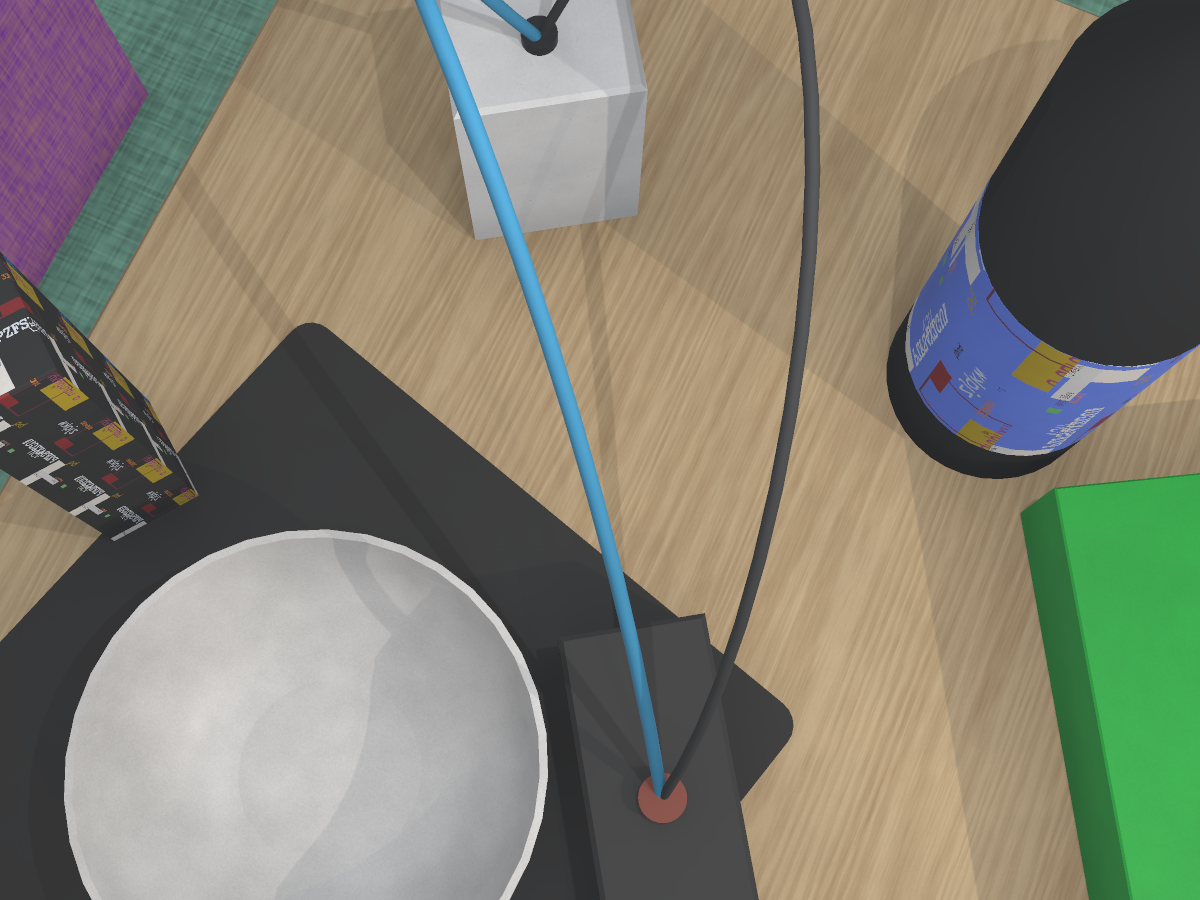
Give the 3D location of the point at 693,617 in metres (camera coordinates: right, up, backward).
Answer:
(0.035, -0.064, -0.571)

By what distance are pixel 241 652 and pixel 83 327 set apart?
0.807 m

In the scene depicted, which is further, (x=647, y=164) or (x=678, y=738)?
(x=647, y=164)

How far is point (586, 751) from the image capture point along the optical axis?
1.827ft

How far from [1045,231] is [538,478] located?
0.258 meters

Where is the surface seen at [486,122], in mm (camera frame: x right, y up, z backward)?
(-41, 119, -549)

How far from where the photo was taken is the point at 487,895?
1.786 feet

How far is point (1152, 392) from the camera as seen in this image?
0.639m

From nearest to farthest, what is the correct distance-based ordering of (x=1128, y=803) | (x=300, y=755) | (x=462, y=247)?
1. (x=1128, y=803)
2. (x=300, y=755)
3. (x=462, y=247)

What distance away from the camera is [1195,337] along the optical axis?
1.506 feet

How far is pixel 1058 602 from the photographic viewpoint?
1.928 ft

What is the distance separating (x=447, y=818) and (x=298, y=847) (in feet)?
0.194

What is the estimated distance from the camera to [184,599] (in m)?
0.568

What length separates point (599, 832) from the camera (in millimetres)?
550

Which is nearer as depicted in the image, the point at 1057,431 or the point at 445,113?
the point at 1057,431

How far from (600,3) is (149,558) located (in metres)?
0.286

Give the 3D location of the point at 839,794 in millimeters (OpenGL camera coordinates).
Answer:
(95, -137, -596)

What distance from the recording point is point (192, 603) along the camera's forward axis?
572 millimetres

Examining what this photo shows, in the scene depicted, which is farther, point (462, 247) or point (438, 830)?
point (462, 247)

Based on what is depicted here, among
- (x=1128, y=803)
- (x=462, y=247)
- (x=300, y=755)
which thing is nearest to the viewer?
(x=1128, y=803)

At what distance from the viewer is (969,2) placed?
685 millimetres

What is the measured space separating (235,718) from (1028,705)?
0.317 metres

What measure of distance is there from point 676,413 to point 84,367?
0.242 m
